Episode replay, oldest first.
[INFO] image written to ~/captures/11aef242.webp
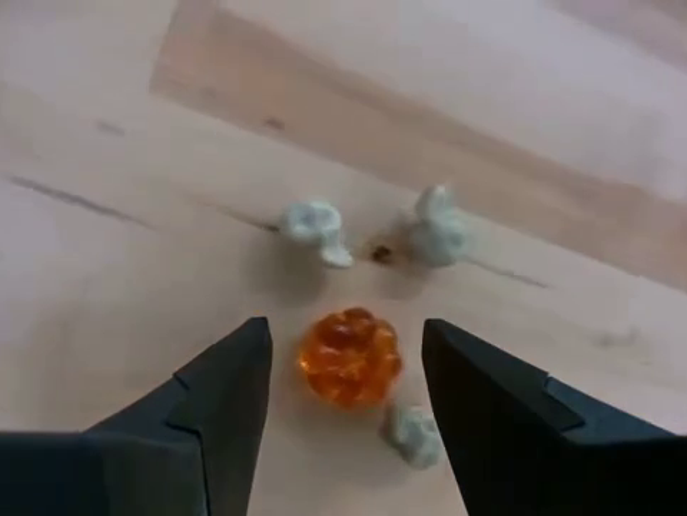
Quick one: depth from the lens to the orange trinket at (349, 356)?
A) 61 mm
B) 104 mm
B
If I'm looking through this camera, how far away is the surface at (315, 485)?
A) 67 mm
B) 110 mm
B
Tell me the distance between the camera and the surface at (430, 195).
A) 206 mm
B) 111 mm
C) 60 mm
B
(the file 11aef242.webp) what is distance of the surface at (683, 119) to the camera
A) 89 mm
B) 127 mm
B
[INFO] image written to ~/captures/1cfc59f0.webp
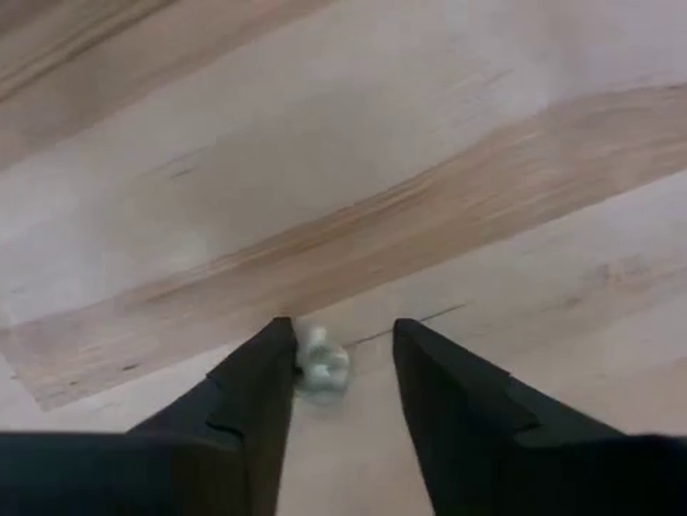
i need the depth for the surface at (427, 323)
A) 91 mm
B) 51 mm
A
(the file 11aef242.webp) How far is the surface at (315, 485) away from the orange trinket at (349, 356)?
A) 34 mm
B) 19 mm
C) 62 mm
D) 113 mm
A
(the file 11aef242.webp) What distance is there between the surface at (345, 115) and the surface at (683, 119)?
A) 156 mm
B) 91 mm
B
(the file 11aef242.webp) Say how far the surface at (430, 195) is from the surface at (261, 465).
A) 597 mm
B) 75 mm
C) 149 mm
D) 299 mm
B
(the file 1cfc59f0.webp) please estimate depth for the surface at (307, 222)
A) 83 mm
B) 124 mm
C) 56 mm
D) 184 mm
A
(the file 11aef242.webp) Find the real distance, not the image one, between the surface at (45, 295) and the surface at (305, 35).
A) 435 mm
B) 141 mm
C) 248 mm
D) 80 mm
D
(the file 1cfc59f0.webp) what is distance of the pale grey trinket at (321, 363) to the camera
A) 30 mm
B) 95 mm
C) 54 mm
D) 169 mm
B
